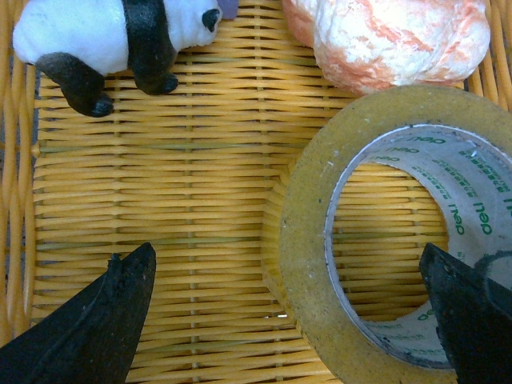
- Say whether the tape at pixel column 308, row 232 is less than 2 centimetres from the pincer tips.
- Yes.
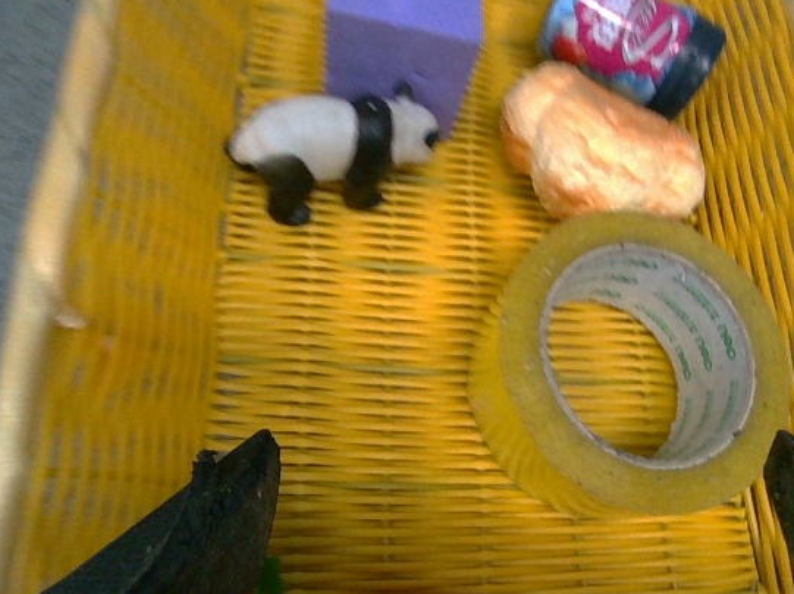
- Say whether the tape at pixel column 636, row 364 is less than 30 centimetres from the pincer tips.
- Yes.
